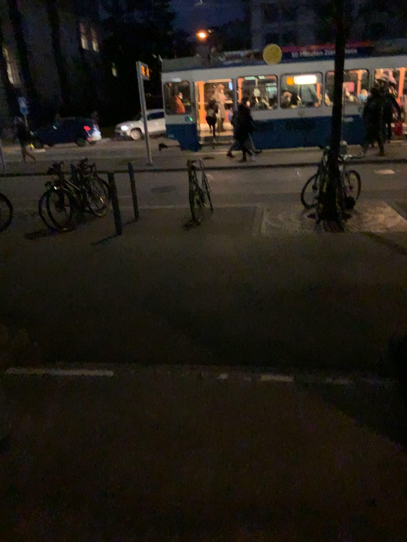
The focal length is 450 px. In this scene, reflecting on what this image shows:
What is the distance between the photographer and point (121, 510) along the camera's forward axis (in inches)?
69.3

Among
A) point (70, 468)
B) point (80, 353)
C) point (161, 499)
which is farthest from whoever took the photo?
point (80, 353)

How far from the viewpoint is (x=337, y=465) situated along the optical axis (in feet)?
6.22

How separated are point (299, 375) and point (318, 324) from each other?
91 centimetres

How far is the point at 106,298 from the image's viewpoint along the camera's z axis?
4.28 m

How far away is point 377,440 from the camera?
2.03m

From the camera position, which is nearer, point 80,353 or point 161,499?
point 161,499

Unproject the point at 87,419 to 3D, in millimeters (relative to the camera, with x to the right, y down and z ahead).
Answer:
(-596, 795, 2312)

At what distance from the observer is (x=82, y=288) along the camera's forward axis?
14.9 ft

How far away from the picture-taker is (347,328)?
136 inches

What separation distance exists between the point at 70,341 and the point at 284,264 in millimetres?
2482

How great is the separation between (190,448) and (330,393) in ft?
2.71

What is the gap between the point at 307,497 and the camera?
174 centimetres

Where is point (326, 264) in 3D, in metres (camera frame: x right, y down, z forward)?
(1.35, 0.00, 4.88)

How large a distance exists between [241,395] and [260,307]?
155 centimetres

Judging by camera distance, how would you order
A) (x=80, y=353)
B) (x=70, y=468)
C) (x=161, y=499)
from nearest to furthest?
1. (x=161, y=499)
2. (x=70, y=468)
3. (x=80, y=353)

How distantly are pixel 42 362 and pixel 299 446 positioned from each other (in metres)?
1.88

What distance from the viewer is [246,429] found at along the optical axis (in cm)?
216

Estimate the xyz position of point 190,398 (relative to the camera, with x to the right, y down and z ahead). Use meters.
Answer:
(-0.06, 0.73, 2.44)

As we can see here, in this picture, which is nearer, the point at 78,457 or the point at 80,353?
the point at 78,457

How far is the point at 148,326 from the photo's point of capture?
368 centimetres

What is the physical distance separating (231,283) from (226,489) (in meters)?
2.76
